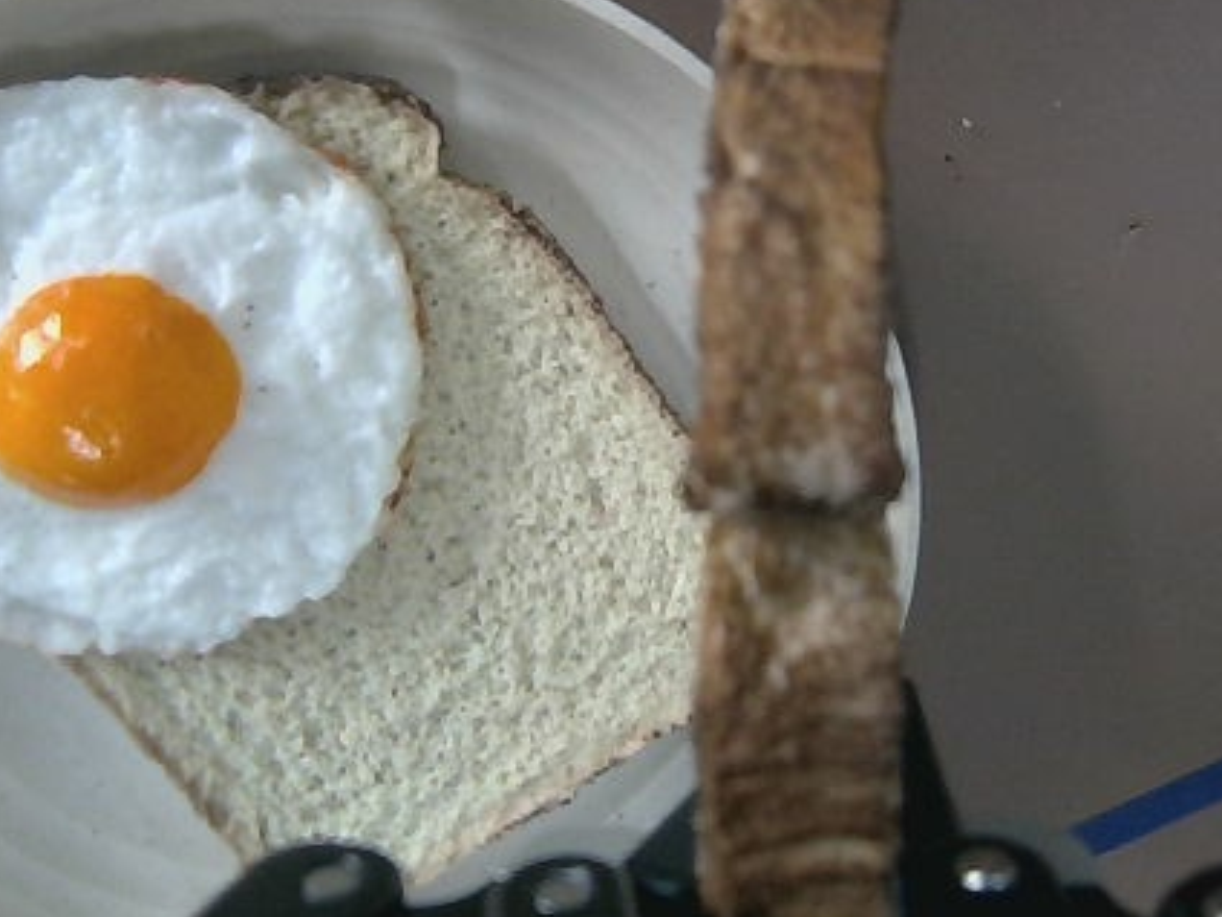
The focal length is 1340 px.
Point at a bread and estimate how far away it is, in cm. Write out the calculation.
Pixel: (799, 457)
Endpoints: (693, 449), (897, 449)
Apparent size = 897 - 693 = 204 px
True size: about 1.7 cm
Depth = focal length * true size / apparent size = 1340 * 1.7 / 204 = 11.2 cm
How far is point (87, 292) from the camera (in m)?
0.19
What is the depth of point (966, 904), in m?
0.11
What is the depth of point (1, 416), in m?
0.19
